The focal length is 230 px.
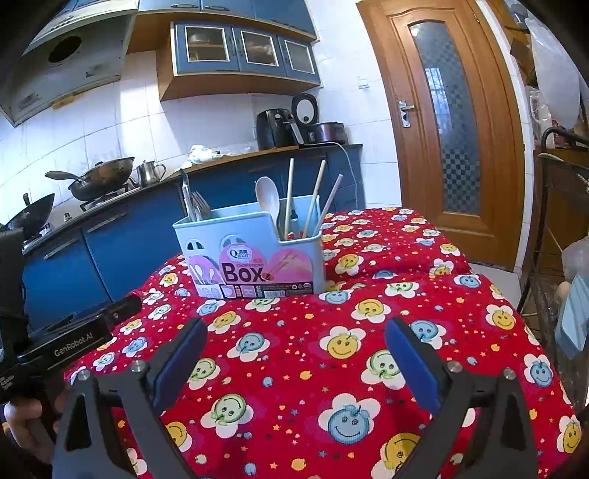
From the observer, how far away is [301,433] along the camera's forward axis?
11.2 centimetres

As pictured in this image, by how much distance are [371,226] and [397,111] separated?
118.4 centimetres

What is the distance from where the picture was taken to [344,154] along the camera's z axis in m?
1.309

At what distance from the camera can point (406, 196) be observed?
1323 millimetres

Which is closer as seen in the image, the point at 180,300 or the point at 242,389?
the point at 242,389

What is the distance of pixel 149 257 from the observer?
2.139 ft

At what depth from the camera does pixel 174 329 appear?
241mm

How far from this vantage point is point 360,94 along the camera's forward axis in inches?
47.68

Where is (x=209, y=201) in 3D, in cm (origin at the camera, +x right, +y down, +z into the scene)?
(-31.8, -20.3, 78.1)

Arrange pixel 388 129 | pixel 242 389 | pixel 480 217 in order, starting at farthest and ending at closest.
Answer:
pixel 388 129 > pixel 480 217 > pixel 242 389

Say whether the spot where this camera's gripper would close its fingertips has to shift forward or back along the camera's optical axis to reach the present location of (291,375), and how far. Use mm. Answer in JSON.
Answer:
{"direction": "forward", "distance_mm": 31}

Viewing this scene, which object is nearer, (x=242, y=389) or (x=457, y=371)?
(x=457, y=371)

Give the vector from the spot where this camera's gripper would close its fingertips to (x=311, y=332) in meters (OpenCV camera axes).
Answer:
(0.014, 0.035, 0.072)

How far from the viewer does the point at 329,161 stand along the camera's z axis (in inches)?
48.26

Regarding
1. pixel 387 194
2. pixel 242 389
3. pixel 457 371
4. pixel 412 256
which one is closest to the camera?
pixel 457 371

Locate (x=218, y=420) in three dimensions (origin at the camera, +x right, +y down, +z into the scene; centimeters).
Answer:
(-5.6, 12.0, 12.6)

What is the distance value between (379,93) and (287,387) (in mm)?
1615

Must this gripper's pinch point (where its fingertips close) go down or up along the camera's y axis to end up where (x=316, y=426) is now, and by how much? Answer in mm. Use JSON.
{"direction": "down", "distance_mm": 73}

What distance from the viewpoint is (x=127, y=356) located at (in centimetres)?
19.7

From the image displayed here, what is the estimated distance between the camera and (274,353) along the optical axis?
7.33 inches

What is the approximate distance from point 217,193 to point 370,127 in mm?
1144

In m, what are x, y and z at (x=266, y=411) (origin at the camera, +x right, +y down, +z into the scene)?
(-0.020, 0.110, 0.132)

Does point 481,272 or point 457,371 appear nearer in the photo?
point 457,371

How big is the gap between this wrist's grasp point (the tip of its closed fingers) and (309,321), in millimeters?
93

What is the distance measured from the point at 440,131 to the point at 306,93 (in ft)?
3.497

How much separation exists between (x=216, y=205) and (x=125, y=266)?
0.407 meters

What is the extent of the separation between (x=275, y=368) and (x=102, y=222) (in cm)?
70.8
